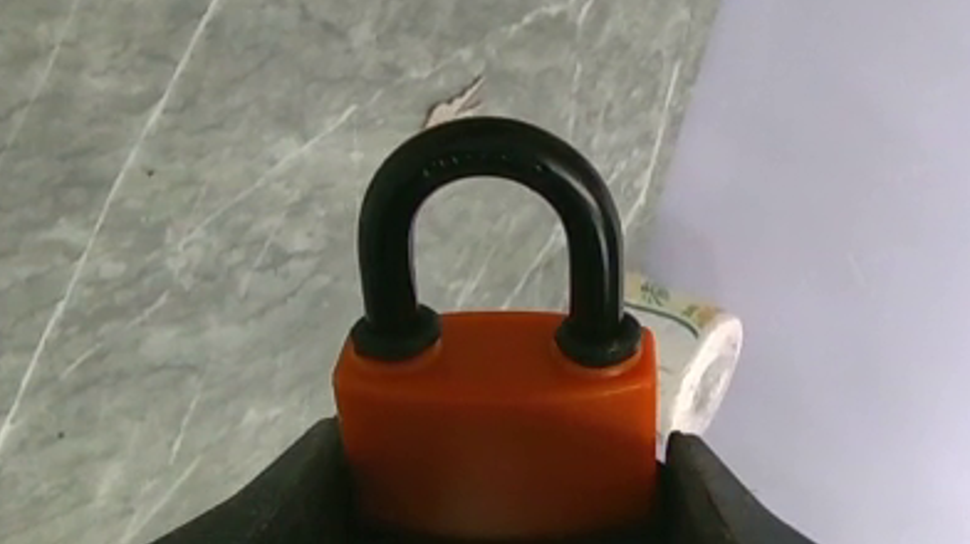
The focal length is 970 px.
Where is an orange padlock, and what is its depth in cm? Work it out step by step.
Location: (498, 426)
Endpoints: (334, 375), (653, 367)
Apparent size = √((653 - 334)² + (375 - 367)²) = 319 px
Actual size ≈ 4.0 cm
Distance from the camera = focal length × actual size / apparent size = 970 × 4.0 / 319 = 12.2 cm
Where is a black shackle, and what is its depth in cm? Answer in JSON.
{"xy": [481, 147], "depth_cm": 10.9}
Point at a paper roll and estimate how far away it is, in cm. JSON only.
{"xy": [696, 332], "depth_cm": 60.8}
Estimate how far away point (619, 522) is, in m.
0.129
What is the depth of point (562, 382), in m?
0.120
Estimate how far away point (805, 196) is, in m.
0.692
